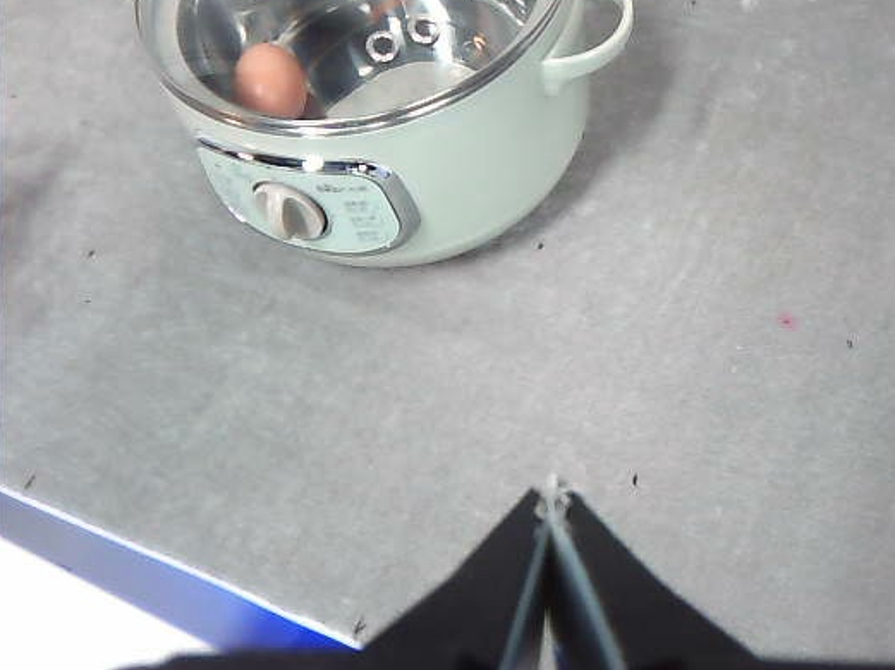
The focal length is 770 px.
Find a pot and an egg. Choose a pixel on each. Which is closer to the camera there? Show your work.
Pot: at (444, 153), depth: about 39.3 cm
Egg: at (272, 76), depth: about 45.3 cm
Depths: 39.3 < 45.3
Closer: pot
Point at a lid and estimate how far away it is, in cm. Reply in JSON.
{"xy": [366, 14], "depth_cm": 50.2}
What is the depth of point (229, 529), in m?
0.424
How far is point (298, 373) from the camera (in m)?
0.464
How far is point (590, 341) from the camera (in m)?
0.460
